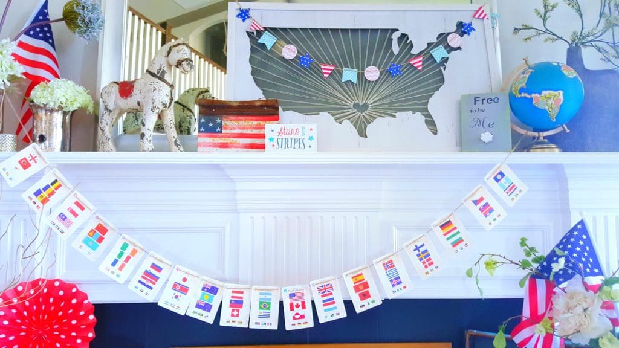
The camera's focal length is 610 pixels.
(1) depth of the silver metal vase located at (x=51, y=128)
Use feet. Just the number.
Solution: 5.6
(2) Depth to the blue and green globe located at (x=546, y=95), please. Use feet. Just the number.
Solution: 5.5
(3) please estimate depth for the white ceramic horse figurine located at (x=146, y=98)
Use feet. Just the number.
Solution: 5.7
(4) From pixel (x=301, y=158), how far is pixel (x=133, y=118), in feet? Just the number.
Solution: 1.9
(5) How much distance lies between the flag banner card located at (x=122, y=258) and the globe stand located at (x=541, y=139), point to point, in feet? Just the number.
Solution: 4.0
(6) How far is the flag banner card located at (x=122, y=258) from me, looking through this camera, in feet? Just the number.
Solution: 5.4
